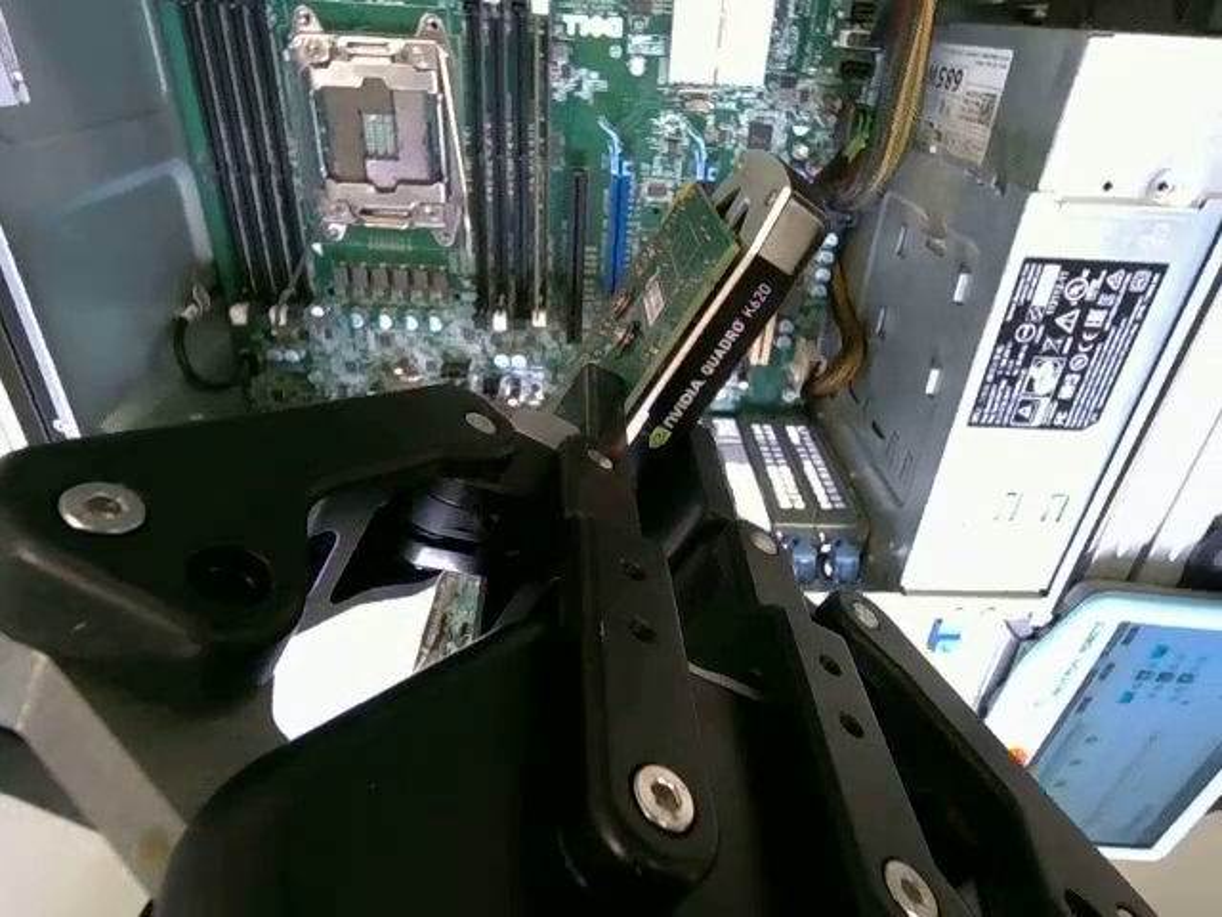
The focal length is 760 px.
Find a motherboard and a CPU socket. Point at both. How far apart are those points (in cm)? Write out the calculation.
Motherboard: at (440, 180), depth: about 36.7 cm
CPU socket: at (379, 90), depth: about 34.7 cm
Gap across the image: about 4.2 cm
Depth gap = 36.7 - 34.7 = 2.0 cm
Straight-line distance = sqrt(gap across the image^2 + depth gap^2) = sqrt(4.2^2 + 2.0^2) = 4.7 cm
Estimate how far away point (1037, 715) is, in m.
0.570
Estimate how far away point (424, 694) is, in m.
0.070
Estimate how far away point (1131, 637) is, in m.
0.529
